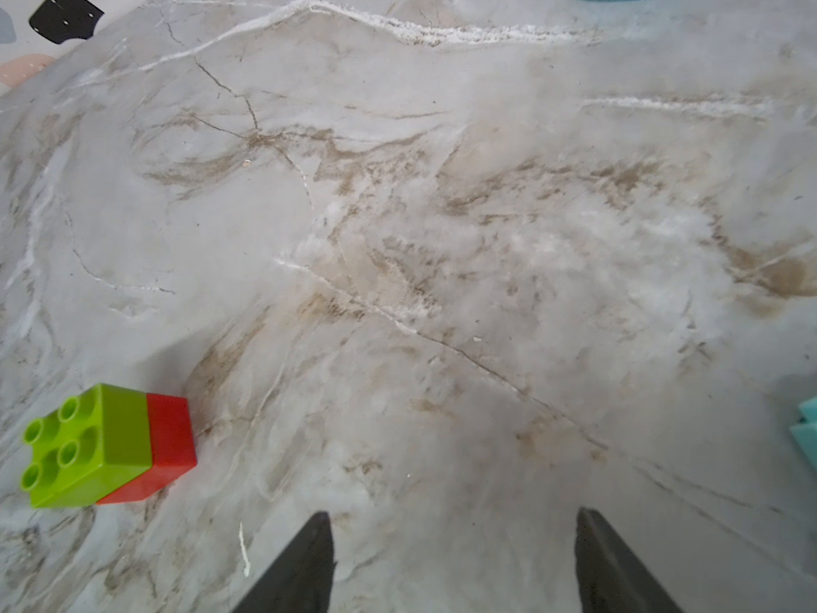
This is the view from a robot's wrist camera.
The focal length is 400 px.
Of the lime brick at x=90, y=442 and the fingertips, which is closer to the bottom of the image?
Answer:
The fingertips
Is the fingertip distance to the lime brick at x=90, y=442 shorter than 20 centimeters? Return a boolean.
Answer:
True
